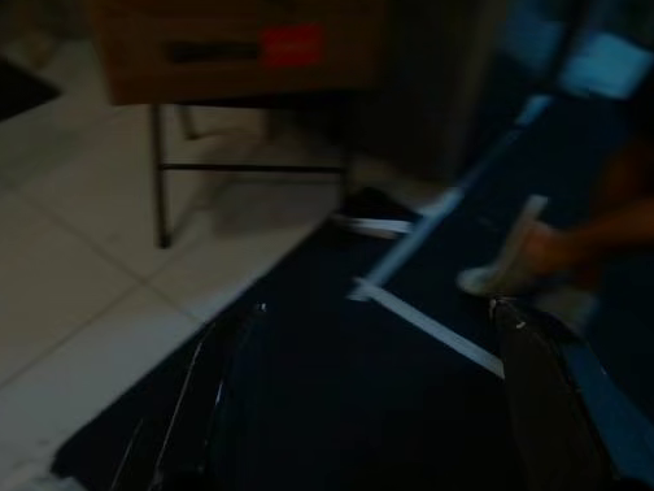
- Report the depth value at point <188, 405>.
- 0.074 meters
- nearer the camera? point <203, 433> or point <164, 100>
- point <203, 433>
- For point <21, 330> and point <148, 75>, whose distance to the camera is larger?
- point <21, 330>
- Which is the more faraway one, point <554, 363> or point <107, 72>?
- point <107, 72>
